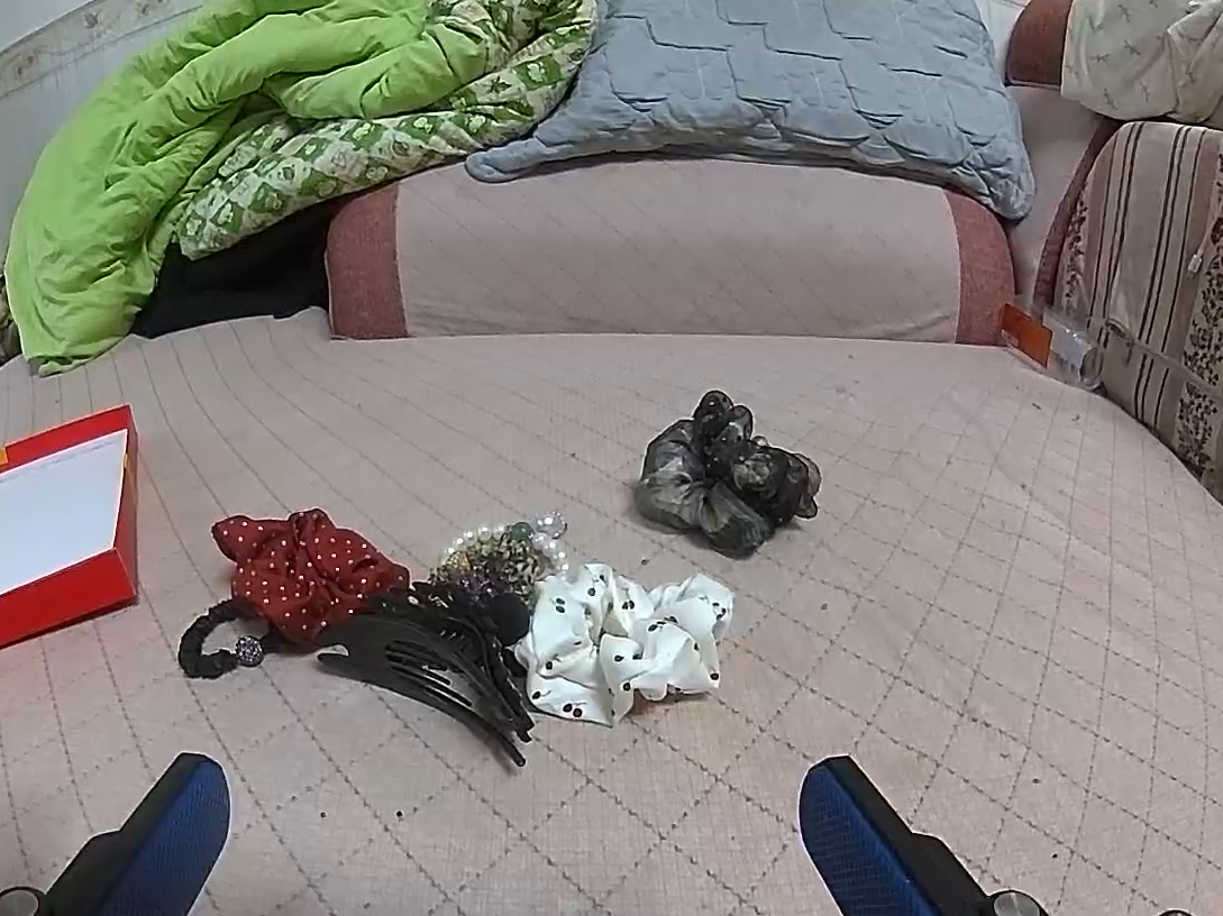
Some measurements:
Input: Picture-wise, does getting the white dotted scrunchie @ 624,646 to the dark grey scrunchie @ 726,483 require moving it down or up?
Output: up
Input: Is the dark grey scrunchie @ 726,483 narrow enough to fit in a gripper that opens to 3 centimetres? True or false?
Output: False.
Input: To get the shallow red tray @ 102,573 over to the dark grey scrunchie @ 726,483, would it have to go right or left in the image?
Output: right
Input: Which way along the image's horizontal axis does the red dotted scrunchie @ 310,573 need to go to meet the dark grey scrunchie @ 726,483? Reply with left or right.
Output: right
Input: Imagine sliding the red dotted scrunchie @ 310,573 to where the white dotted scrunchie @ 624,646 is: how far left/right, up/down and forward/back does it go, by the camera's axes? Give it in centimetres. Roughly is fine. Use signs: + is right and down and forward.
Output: (14, 3, -6)
